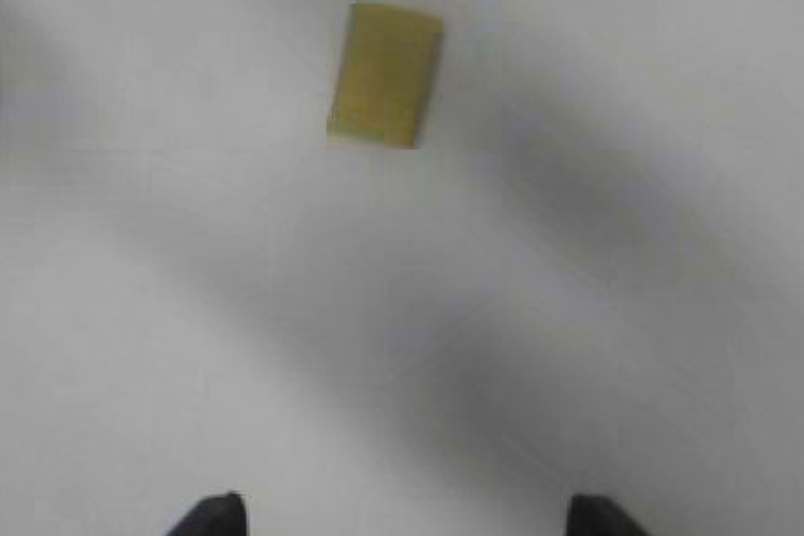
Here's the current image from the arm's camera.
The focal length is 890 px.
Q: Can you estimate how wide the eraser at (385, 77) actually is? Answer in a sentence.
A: To fit around the eraser at (385, 77), the fingers should spread 0.9in.
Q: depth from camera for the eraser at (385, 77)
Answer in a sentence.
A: The distance from the camera to the eraser at (385, 77) is 8.6in.
